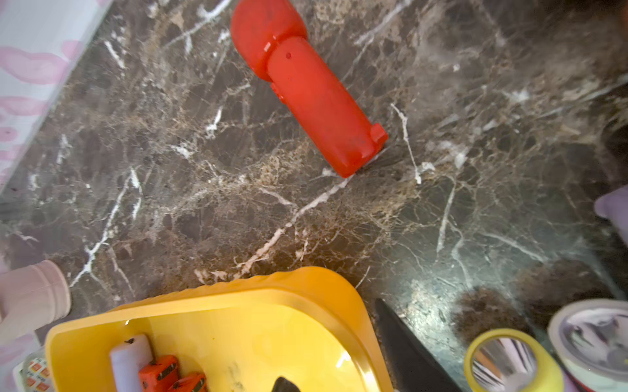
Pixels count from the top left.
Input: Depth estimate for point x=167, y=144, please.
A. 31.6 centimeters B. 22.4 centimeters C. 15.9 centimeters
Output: B
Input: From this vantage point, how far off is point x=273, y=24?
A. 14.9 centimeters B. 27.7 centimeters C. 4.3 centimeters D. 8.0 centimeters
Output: A
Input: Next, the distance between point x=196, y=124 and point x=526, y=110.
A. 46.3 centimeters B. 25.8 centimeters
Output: B
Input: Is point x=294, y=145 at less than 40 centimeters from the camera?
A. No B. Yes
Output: B
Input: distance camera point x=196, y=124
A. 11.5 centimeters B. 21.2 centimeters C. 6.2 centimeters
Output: B
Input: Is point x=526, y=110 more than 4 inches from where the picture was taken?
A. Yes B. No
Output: A
